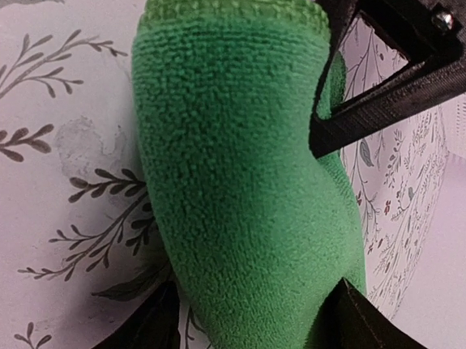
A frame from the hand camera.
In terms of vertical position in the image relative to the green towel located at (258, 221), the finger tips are further down.
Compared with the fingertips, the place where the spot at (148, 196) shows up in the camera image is higher.
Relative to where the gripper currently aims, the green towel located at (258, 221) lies 0 cm to the right and 5 cm up.
